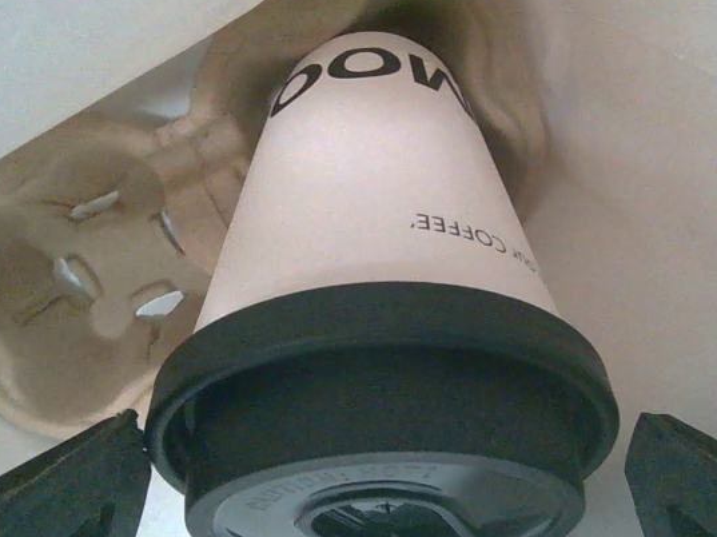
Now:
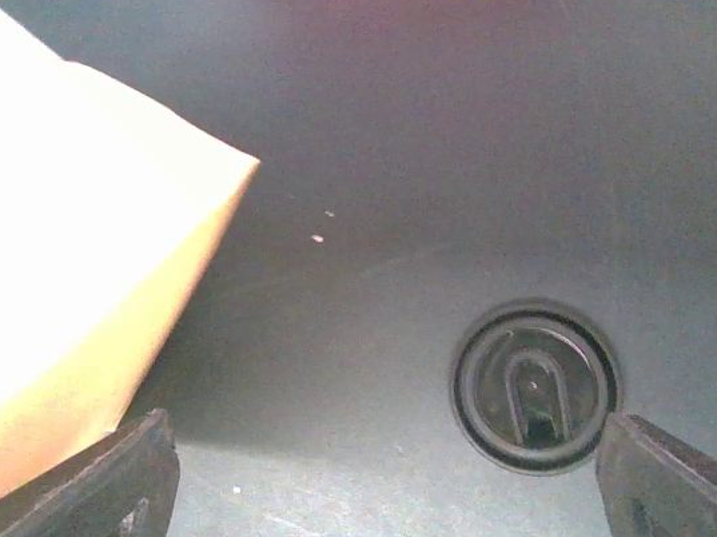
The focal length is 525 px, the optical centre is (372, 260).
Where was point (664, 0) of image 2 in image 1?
out of view
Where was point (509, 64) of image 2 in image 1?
out of view
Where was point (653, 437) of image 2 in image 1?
on the gripper
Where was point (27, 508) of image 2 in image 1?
on the gripper
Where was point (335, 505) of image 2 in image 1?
hidden
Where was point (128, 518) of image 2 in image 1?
on the gripper
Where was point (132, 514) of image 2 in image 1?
on the gripper
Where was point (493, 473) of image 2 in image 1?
hidden
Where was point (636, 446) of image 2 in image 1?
on the gripper
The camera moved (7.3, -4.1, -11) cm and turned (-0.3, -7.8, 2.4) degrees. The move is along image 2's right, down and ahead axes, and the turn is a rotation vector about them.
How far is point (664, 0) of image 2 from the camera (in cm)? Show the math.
Match in image 1: out of view, so can't triangulate
Estimated depth: about 30.8 cm
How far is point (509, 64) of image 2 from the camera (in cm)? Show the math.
Match in image 1: out of view, so can't triangulate
Estimated depth: about 32.6 cm
